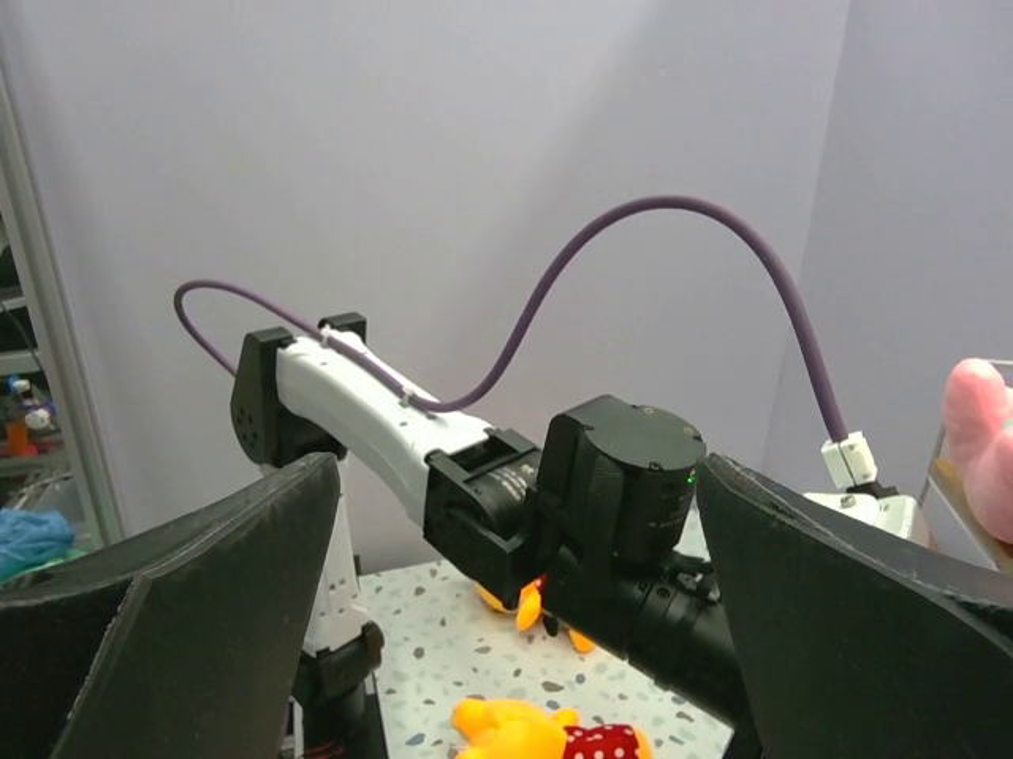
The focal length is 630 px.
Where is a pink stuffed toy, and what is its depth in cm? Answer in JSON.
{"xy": [978, 399], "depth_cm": 30.9}
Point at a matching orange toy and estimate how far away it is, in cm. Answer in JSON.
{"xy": [497, 728], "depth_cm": 58.5}
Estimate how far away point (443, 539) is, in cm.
34.7
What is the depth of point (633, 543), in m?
0.273
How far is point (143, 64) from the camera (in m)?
0.623
